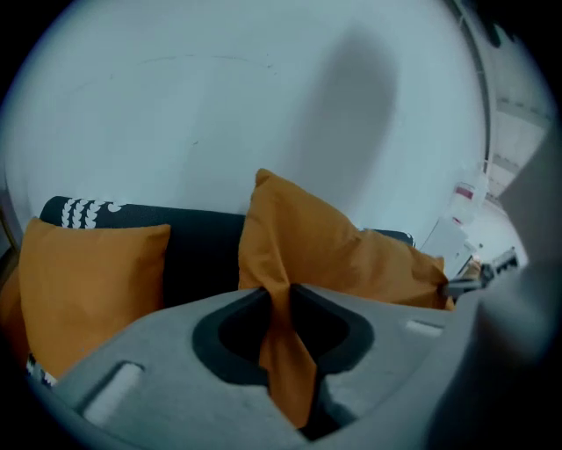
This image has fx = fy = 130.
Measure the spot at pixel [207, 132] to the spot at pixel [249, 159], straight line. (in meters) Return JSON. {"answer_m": 0.091}
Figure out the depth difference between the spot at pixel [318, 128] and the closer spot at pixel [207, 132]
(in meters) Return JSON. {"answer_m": 0.041}
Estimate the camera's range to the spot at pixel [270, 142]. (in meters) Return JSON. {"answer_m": 0.224}
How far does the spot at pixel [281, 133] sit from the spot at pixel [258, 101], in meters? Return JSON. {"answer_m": 0.070}
